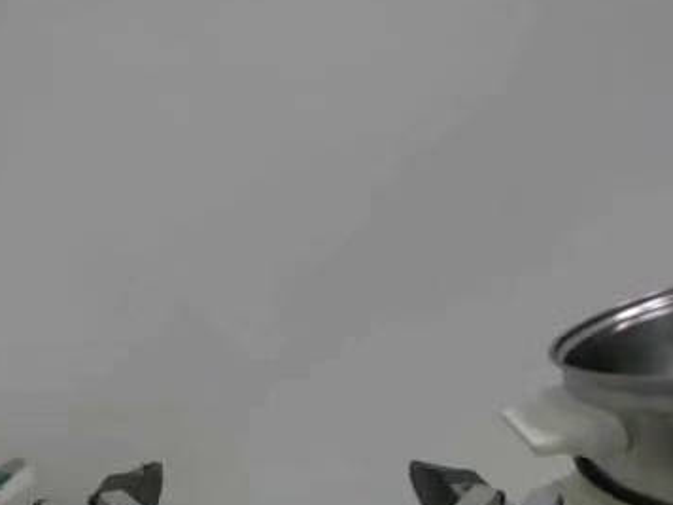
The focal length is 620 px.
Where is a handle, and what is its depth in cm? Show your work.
Position in the image: (558, 424)
Opposite edges: (505, 419), (620, 424)
Size in pixels = √((620 − 505)² + (424 − 419)²) = 115 px
Actual size ≈ 6.7 cm
Distance from the camera = focal length × actual size ÷ size in pixels = 620 × 6.7 ÷ 115 = 36.1 cm
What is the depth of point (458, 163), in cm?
66.8
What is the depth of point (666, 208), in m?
0.640
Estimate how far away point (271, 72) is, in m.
0.690
